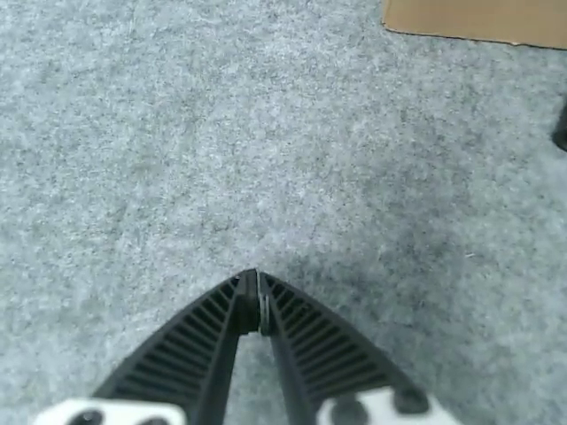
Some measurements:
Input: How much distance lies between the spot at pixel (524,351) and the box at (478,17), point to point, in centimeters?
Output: 15 cm
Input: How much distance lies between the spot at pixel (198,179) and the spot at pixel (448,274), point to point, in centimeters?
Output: 11 cm
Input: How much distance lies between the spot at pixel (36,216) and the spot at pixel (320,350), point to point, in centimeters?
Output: 14 cm
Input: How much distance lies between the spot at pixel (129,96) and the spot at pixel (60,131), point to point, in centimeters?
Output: 3 cm
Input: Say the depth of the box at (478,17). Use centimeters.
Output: 19 cm
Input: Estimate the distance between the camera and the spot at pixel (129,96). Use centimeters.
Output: 19 cm
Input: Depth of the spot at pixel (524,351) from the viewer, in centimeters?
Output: 15 cm
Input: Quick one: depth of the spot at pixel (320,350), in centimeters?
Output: 9 cm
